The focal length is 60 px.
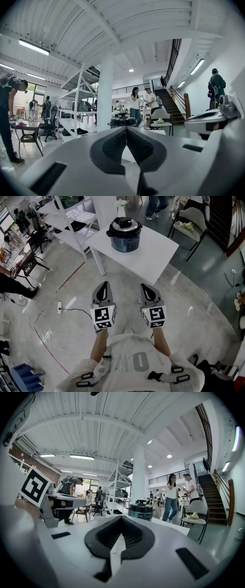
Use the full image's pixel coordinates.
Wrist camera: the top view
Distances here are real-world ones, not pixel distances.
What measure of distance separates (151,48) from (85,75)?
617.3cm

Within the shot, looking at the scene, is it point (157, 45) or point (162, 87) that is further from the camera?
point (162, 87)

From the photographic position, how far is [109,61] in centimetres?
151.7

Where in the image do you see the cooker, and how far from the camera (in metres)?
[123, 122], 0.521 metres

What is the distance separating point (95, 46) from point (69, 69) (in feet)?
6.63

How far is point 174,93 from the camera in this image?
368.4 centimetres

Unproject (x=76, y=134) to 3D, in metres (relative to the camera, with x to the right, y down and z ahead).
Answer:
(-0.793, 0.631, 0.878)

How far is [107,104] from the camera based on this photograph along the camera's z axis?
133.4 cm

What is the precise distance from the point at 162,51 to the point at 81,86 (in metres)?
7.21

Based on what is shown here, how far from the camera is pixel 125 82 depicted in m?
7.58

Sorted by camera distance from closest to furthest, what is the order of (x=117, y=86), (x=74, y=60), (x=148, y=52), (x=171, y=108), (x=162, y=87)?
(x=74, y=60)
(x=171, y=108)
(x=148, y=52)
(x=162, y=87)
(x=117, y=86)

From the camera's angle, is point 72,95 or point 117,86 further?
point 117,86

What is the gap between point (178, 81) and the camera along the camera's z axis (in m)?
3.55

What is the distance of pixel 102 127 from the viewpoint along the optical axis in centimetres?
117.6

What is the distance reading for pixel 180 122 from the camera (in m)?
2.07

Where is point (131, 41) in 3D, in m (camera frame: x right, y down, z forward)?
(0.204, -1.414, 1.261)

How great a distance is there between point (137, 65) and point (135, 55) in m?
1.38

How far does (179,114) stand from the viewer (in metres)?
2.39
